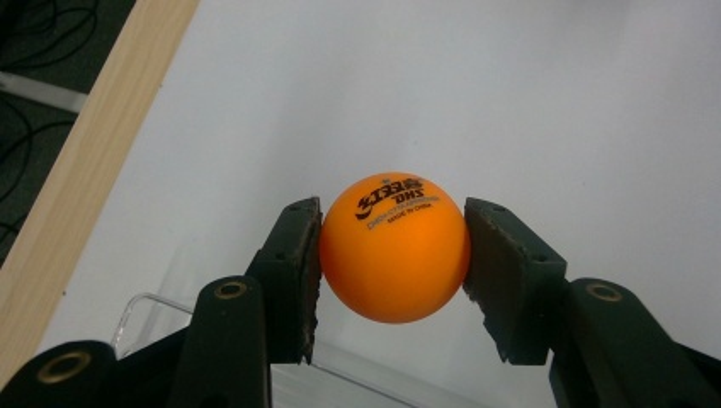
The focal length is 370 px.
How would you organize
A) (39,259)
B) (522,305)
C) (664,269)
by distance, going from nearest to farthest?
1. (522,305)
2. (664,269)
3. (39,259)

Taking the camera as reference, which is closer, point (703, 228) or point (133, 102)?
point (703, 228)

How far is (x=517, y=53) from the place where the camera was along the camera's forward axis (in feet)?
0.982

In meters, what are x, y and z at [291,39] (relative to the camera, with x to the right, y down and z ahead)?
(-0.064, -0.152, 0.339)

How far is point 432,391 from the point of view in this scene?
254 millimetres

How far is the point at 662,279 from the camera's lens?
0.248 metres

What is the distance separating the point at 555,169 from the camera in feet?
0.900

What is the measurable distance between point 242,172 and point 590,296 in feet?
0.969

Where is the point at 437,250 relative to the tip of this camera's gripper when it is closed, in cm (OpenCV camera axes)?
(0.7, 0.2, -3.6)

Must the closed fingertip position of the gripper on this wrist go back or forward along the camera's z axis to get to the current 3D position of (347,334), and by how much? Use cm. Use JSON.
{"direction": "forward", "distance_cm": 15.9}

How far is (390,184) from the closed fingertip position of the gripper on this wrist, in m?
0.032

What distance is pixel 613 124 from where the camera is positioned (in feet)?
0.899

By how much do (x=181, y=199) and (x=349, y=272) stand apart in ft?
0.954

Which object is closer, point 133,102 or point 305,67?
point 305,67

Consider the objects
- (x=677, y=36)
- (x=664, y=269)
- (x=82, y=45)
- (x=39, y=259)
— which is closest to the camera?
(x=664, y=269)

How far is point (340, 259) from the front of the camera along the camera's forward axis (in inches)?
3.18

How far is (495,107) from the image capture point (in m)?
0.292

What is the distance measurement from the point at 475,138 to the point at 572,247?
106 millimetres

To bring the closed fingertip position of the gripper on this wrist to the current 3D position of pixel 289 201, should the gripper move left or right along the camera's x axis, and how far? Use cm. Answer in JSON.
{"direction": "left", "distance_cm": 6.8}

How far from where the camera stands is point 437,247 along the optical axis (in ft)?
0.256

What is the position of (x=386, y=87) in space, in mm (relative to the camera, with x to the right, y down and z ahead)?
(22, -99, 312)

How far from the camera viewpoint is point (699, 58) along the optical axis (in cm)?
27.4

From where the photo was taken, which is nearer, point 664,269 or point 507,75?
point 664,269

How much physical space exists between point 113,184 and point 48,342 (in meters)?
0.147

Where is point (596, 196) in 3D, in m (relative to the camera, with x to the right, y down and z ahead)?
(0.170, -0.006, 0.265)

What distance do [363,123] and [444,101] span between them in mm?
69
